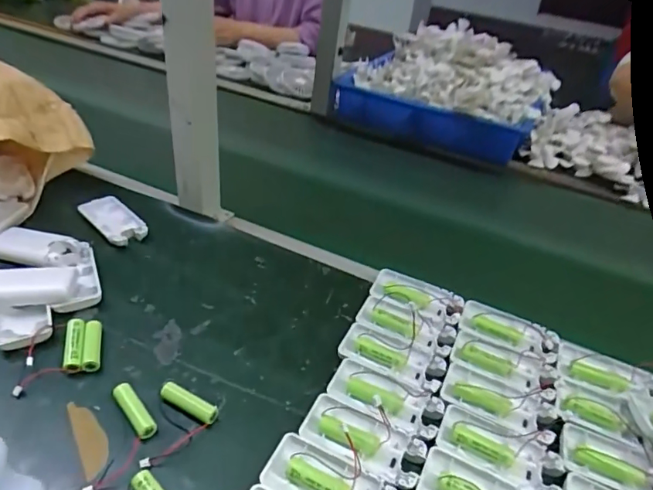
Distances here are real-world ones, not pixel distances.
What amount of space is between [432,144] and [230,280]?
481mm

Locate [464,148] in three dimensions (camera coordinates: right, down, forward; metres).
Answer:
(0.238, -0.165, 0.830)

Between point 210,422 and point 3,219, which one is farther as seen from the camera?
point 3,219

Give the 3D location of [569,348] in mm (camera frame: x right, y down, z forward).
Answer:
(241, 102, 478)

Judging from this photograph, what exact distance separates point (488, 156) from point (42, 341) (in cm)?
70.1

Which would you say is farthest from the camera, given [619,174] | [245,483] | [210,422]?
[619,174]

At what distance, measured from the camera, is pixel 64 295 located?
1.483 ft

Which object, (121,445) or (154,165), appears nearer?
(121,445)

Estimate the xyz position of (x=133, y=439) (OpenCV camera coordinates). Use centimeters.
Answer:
(-14.7, 14.7, 36.6)

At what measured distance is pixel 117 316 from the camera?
462 millimetres

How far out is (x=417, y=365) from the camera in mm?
447

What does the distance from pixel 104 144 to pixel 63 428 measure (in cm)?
67.7

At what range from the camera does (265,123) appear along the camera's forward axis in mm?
918

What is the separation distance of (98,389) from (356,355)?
0.222 meters

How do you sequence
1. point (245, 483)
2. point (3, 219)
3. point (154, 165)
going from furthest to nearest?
point (154, 165)
point (3, 219)
point (245, 483)

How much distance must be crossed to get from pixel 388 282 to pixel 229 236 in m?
0.198

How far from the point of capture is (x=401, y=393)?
0.413 meters

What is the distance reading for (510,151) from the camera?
32.37 inches

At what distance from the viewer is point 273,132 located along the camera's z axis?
2.889 feet

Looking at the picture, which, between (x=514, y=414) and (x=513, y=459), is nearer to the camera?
(x=513, y=459)

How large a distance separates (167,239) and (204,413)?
0.250 m

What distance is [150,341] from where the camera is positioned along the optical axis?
1.460ft

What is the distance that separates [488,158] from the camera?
82.5 centimetres
